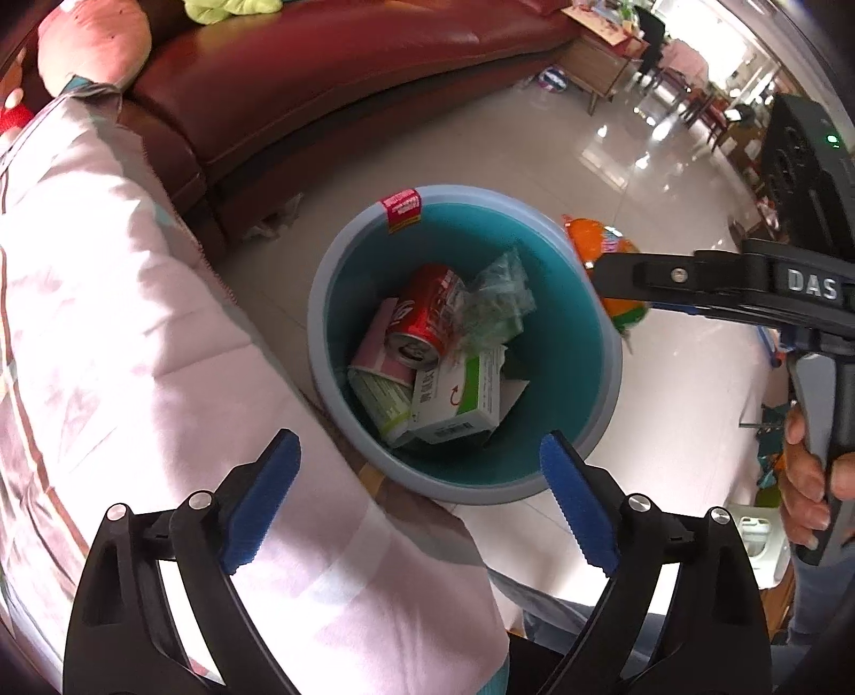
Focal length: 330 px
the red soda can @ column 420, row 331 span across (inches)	2.2
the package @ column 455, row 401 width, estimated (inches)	3.0
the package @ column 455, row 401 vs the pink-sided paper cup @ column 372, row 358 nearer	package
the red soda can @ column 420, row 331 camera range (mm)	276
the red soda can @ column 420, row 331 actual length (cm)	10.3
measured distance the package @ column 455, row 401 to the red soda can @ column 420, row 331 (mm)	65
